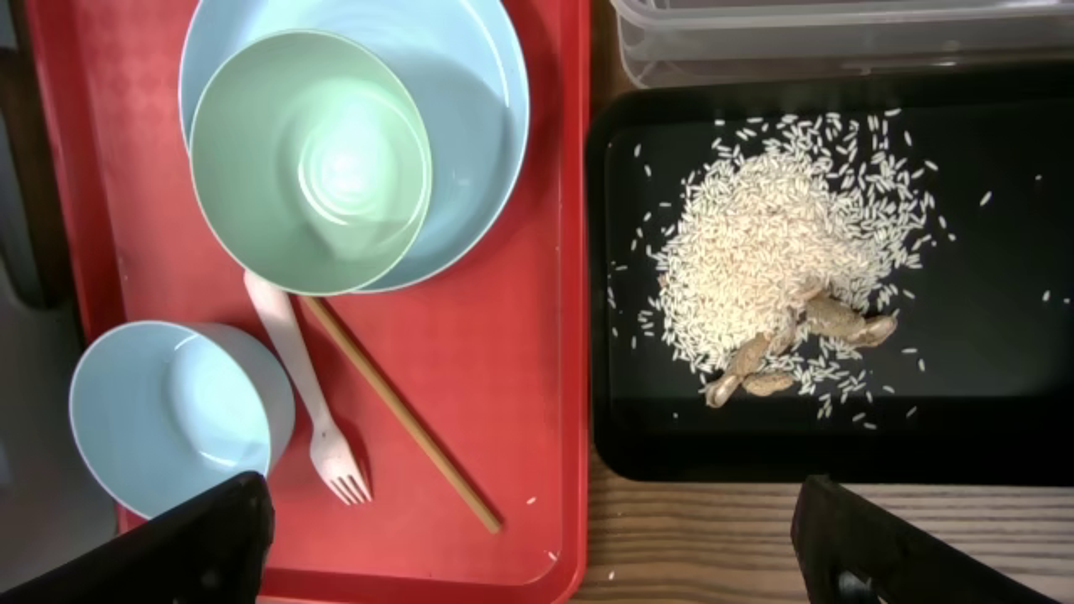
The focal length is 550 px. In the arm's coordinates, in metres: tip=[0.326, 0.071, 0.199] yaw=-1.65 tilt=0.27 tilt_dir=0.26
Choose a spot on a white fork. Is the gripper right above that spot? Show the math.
White fork: at (329, 450)
Spot straight below the gripper: (568, 302)
Offset right in the image ≈ -0.143 m
Offset up in the image ≈ -0.096 m
Image right, in the arm's axes = (cos(yaw), sin(yaw)) = (cos(-1.65), sin(-1.65)) = (-0.079, -0.997)
Image up, in the arm's axes = (-sin(yaw), cos(yaw)) = (0.997, -0.079)
Move = offset right × image right + offset up × image up = -0.143 × (-0.079, -0.997) + (-0.096) × (0.997, -0.079) = (-0.084, 0.150) m
Goal = tip + move = (0.326, 0.071) + (-0.084, 0.150) = (0.242, 0.221) m
Distance to move = √((-0.084)² + 0.150²) = 0.172 m
Lined up (within 0.02 m)? 0.172 ≥ 0.02, so no
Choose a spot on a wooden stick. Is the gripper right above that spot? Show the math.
Wooden stick: at (348, 346)
Spot straight below the gripper: (568, 302)
Offset right in the image ≈ -0.127 m
Offset up in the image ≈ -0.029 m
Image right, in the arm's axes = (cos(yaw), sin(yaw)) = (cos(-1.65), sin(-1.65)) = (-0.079, -0.997)
Image up, in the arm's axes = (-sin(yaw), cos(yaw)) = (0.997, -0.079)
Move = offset right × image right + offset up × image up = -0.127 × (-0.079, -0.997) + (-0.029) × (0.997, -0.079) = (-0.019, 0.129) m
Goal = tip + move = (0.326, 0.071) + (-0.019, 0.129) = (0.307, 0.200) m
Distance to move = √((-0.019)² + 0.129²) = 0.130 m
Lined up (within 0.02 m)? 0.130 ≥ 0.02, so no
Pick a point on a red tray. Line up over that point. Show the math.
Red tray: at (475, 338)
Spot straight below the gripper: (568, 302)
Offset right in the image ≈ -0.052 m
Offset up in the image ≈ -0.022 m
Image right, in the arm's axes = (cos(yaw), sin(yaw)) = (cos(-1.65), sin(-1.65)) = (-0.079, -0.997)
Image up, in the arm's axes = (-sin(yaw), cos(yaw)) = (0.997, -0.079)
Move = offset right × image right + offset up × image up = -0.052 × (-0.079, -0.997) + (-0.022) × (0.997, -0.079) = (-0.018, 0.054) m
Goal = tip + move = (0.326, 0.071) + (-0.018, 0.054) = (0.308, 0.125) m
Distance to move = √((-0.018)² + 0.054²) = 0.057 m
Lined up already (within 0.02 m)? 0.057 ≥ 0.02, so no
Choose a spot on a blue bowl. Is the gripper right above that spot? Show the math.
Blue bowl: at (180, 386)
Spot straight below the gripper: (568, 302)
Offset right in the image ≈ -0.241 m
Offset up in the image ≈ -0.060 m
Image right, in the arm's axes = (cos(yaw), sin(yaw)) = (cos(-1.65), sin(-1.65)) = (-0.079, -0.997)
Image up, in the arm's axes = (-sin(yaw), cos(yaw)) = (0.997, -0.079)
Move = offset right × image right + offset up × image up = -0.241 × (-0.079, -0.997) + (-0.060) × (0.997, -0.079) = (-0.041, 0.245) m
Goal = tip + move = (0.326, 0.071) + (-0.041, 0.245) = (0.285, 0.316) m
Distance to move = √((-0.041)² + 0.245²) = 0.248 m
Lined up (within 0.02 m)? 0.248 ≥ 0.02, so no
